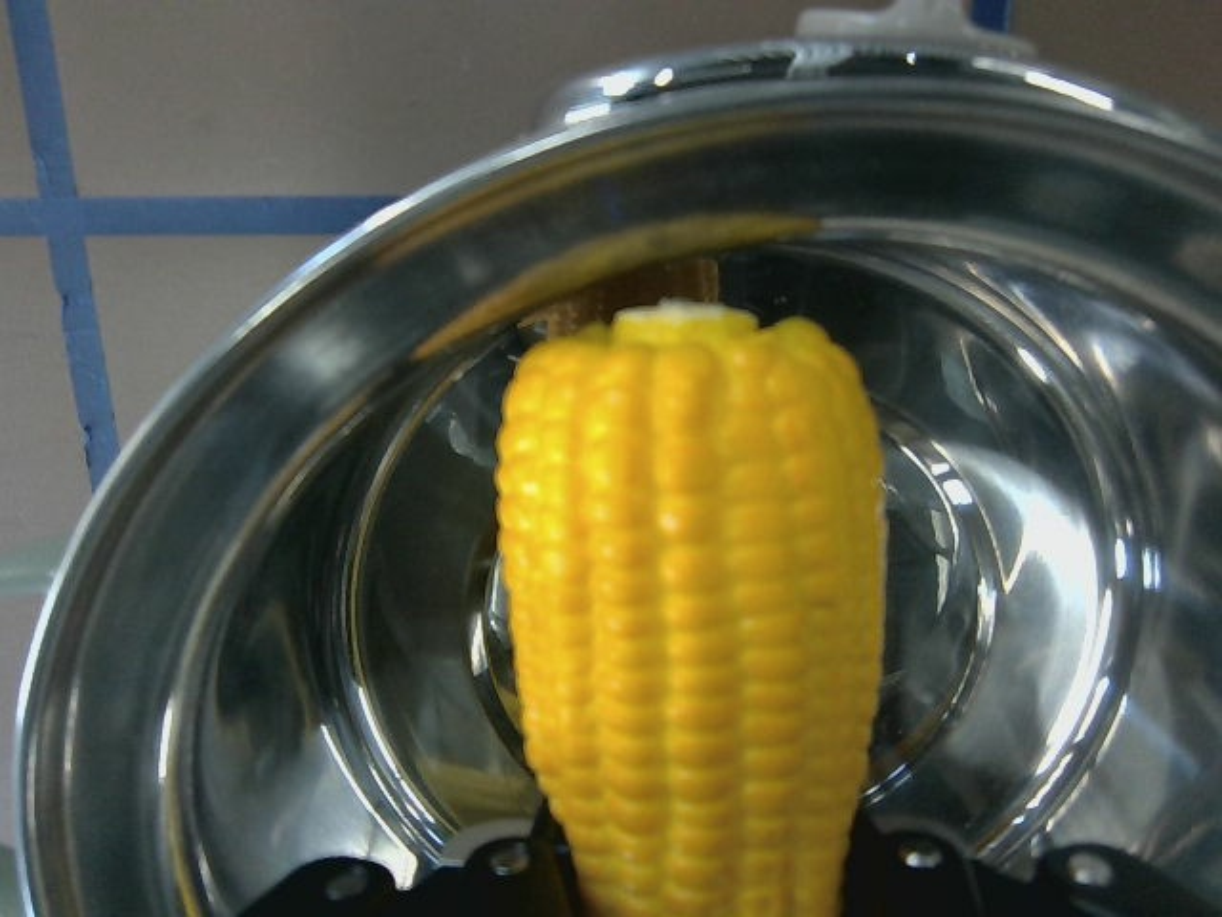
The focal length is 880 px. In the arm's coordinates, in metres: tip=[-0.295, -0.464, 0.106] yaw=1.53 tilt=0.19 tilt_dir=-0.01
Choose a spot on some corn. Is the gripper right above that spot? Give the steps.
Corn: pixel (690, 472)
Where the gripper would land: (655, 546)
Error right in the image: about -0.003 m
Error up in the image: about 0.069 m
Image right, in the arm's axes = (cos(yaw), sin(yaw)) = (cos(1.53), sin(1.53)) = (0.041, 0.999)
Image up, in the arm's axes = (-sin(yaw), cos(yaw)) = (-0.999, 0.041)
Move = error right * image right + error up * image up = -0.003 * (0.041, 0.999) + 0.069 * (-0.999, 0.041) = (-0.069, 0.000) m
Goal = tip + move = (-0.295, -0.464) + (-0.069, 0.000) = (-0.364, -0.464) m
Distance to move = sqrt((-0.069)^2 + 0.000^2) = 0.069 m
Lined up (within 0.02 m)? 0.069 >= 0.02, so no
